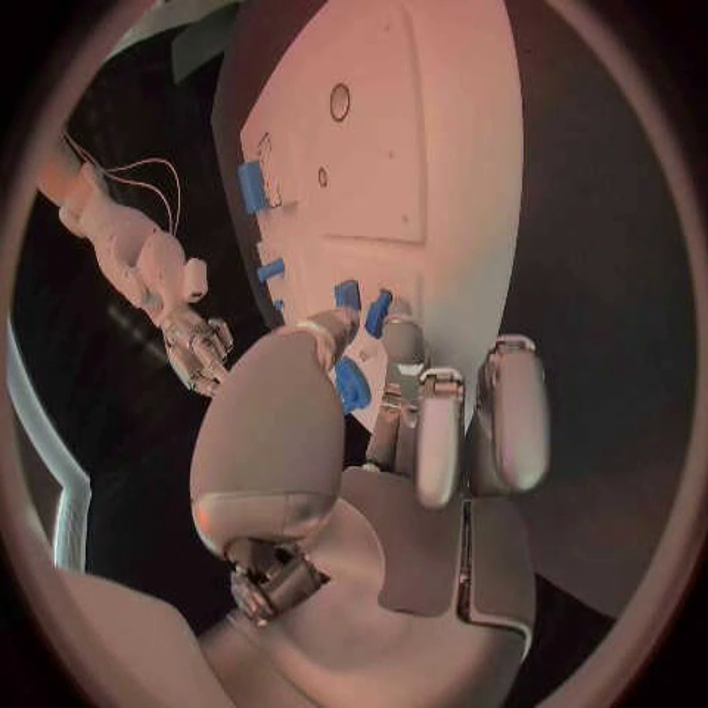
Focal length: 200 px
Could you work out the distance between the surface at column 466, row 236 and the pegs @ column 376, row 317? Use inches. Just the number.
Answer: 2.8
